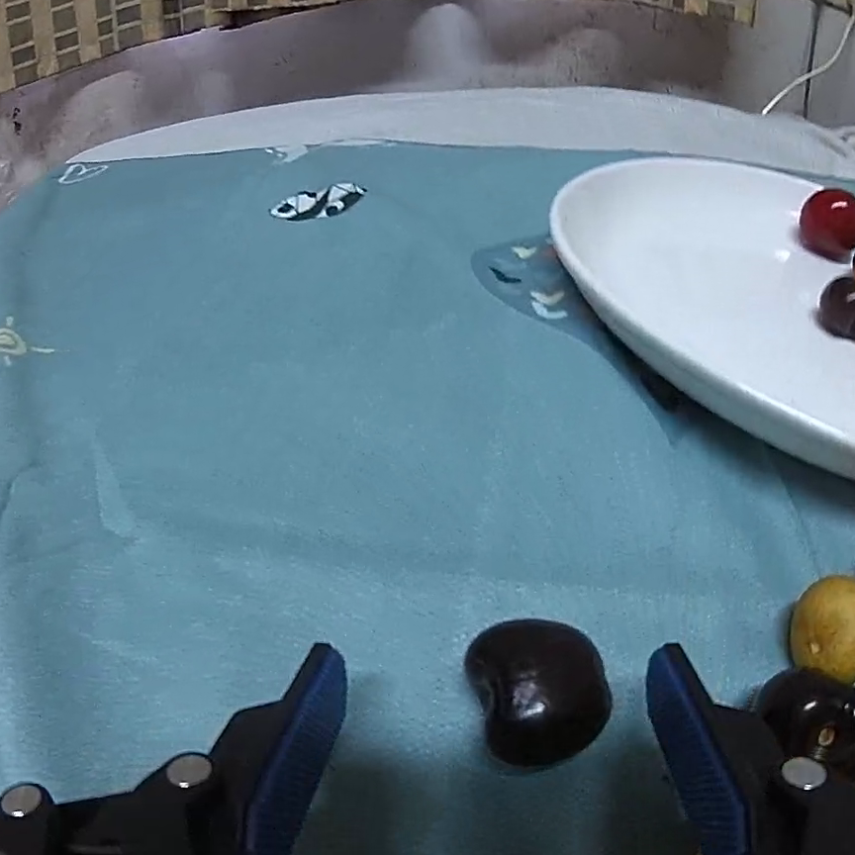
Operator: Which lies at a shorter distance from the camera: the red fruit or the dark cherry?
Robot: The dark cherry.
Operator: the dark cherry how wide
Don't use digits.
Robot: Three centimetres.
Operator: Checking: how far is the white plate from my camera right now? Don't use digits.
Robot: Twenty-five centimetres.
